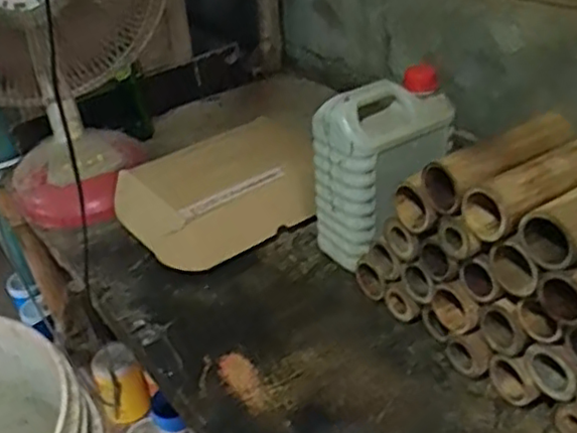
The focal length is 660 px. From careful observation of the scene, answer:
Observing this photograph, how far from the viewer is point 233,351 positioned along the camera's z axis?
0.773m

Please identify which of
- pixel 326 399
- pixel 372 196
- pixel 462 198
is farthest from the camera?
pixel 372 196

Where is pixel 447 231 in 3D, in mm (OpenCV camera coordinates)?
(160, 15, 653)

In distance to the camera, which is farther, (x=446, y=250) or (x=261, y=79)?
(x=261, y=79)

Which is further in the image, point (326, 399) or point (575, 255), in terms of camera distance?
point (326, 399)

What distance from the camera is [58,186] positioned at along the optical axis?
41.02 inches

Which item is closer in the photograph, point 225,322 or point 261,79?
point 225,322

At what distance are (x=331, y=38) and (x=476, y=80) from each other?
41.1cm

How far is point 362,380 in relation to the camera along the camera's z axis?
28.49 inches

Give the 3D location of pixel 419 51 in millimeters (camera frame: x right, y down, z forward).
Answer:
(243, -305, 1209)

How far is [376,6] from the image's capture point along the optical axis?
127.3 centimetres

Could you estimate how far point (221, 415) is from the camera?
2.278ft

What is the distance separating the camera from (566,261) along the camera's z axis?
1.808ft

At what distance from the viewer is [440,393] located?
27.38 inches

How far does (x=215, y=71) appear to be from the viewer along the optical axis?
138.6 centimetres

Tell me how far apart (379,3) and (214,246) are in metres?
0.645

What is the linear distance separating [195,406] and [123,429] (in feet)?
2.326

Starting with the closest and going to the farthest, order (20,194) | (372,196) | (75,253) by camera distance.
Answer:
(372,196)
(75,253)
(20,194)

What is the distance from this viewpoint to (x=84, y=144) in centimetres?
109.1

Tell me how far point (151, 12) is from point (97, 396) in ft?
2.480

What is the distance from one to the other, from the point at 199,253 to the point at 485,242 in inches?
16.10

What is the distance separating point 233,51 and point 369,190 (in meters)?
0.690

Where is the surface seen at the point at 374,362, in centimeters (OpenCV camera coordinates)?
(9.8, 16.6, 74.5)
